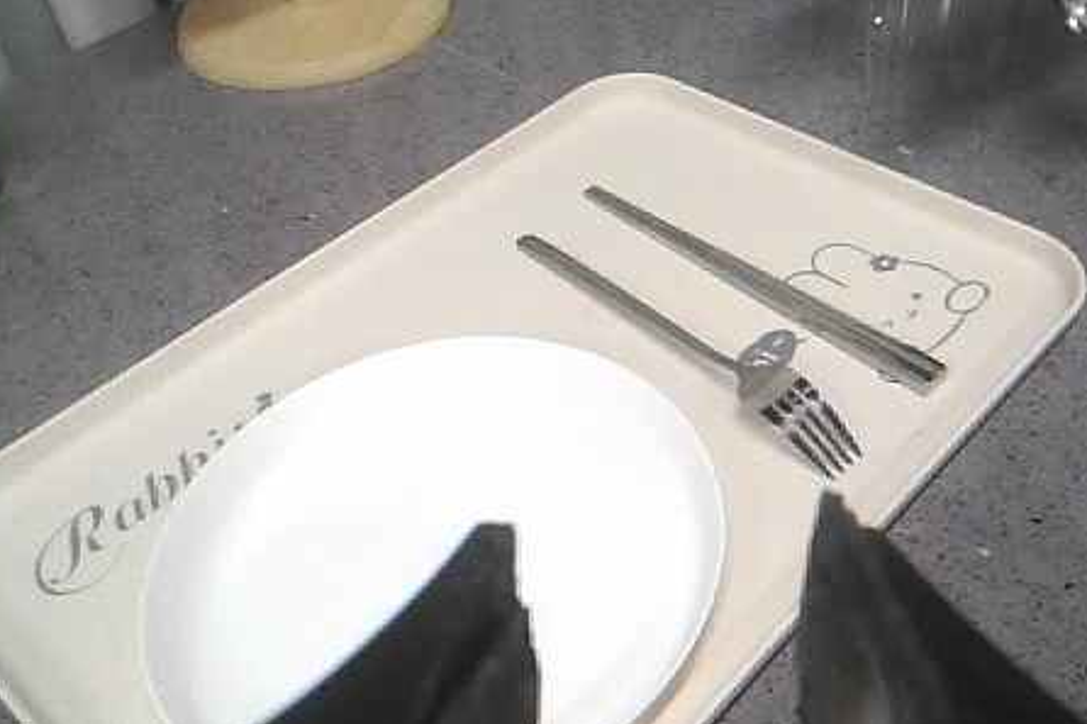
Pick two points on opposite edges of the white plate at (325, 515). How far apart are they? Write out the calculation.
True span ≈ 17.9 cm
Edge pixels: (166, 531), (717, 578)
Span in pixels = √((717 - 166)² + (578 - 531)²) = 553 px
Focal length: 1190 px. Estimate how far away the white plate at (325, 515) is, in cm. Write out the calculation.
Distance = focal length · true span / span in pixels = 1190 · 17.9 / 553 = 38.5 cm
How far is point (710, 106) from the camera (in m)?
0.573
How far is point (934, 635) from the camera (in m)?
0.094
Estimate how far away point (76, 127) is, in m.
0.614
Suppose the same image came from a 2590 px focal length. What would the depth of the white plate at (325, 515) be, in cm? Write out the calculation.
Distance = focal length · true span / span in pixels = 2590 · 17.9 / 553 = 83.8 cm
